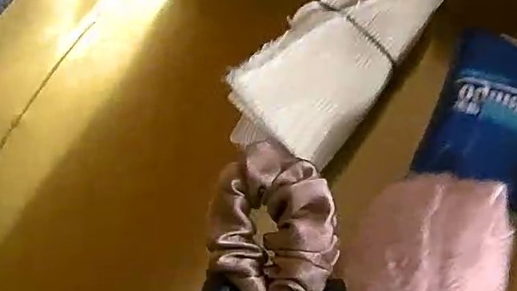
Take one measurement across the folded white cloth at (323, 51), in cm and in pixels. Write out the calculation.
Actual span ≈ 4.4 cm
Endpoints: (288, 24), (381, 95)
Span in the image = √((381 - 288)² + (95 - 24)²) = 117 px
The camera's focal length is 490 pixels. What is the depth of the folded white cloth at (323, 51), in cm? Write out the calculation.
Distance = focal length · actual span / span in the image = 490 · 4.4 / 117 = 18.4 cm
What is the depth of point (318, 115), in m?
0.171
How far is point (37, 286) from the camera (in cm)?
18.8
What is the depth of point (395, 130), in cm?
19.3
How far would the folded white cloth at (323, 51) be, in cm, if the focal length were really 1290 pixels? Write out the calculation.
Distance = focal length · actual span / span in the image = 1290 · 4.4 / 117 = 48.5 cm
